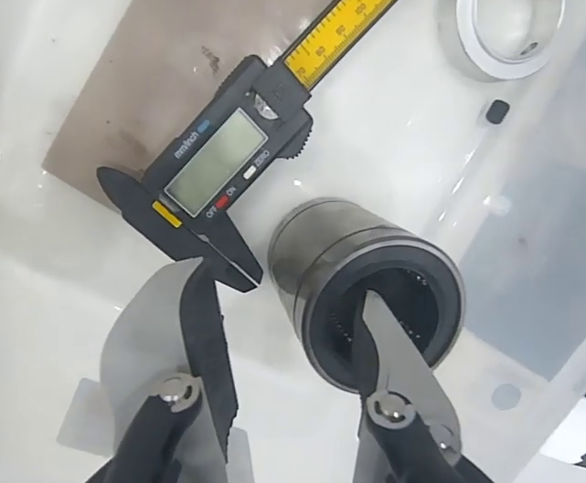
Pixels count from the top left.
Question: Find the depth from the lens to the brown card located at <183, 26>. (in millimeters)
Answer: Depth: 164 mm.

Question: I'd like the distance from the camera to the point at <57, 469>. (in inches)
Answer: That's 8 in.

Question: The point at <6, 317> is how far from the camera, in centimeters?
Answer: I'd say 18 cm.

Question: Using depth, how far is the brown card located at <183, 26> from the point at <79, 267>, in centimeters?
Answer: Around 10 cm.

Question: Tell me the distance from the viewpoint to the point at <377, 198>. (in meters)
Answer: Around 0.19 m.

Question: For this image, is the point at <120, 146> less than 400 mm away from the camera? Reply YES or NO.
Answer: YES

